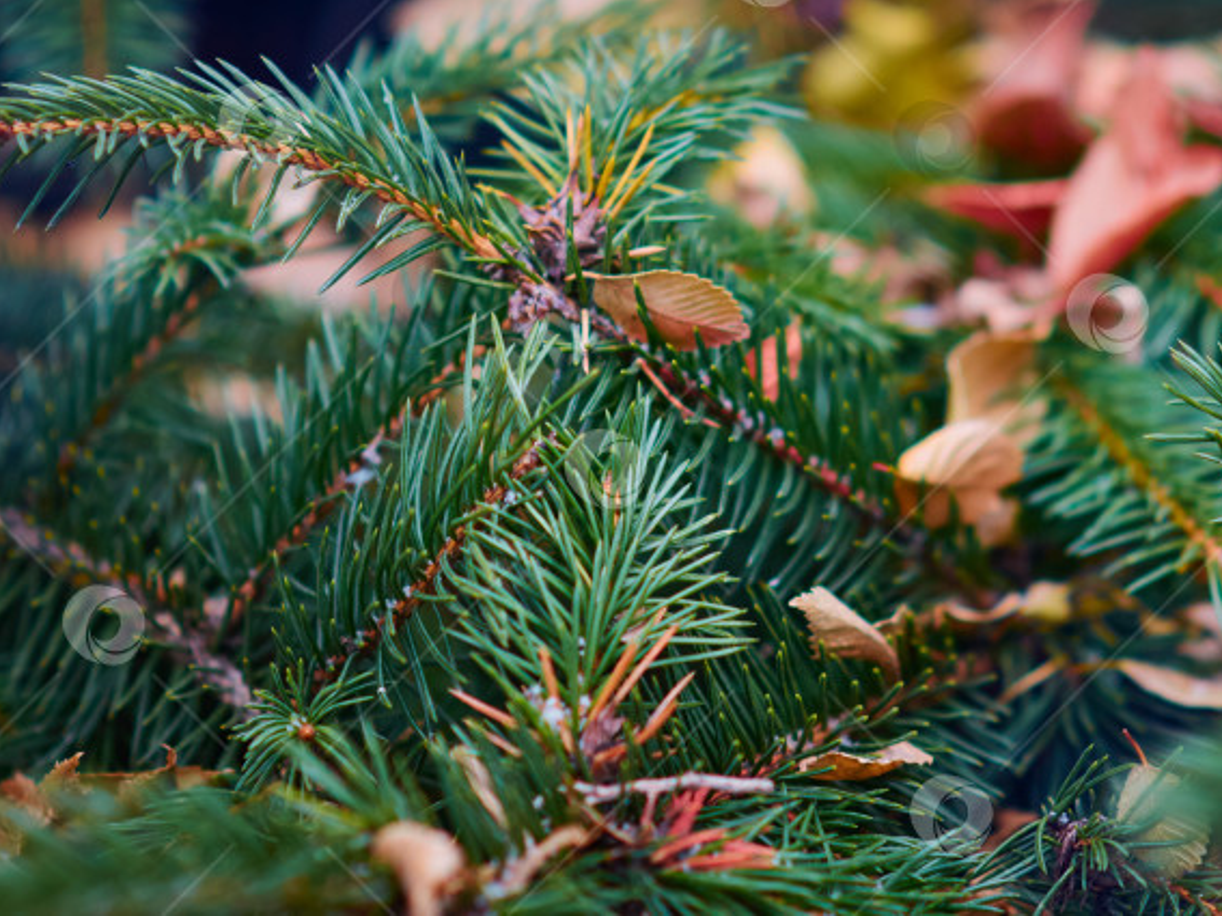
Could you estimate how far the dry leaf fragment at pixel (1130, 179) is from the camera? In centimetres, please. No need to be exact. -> 27
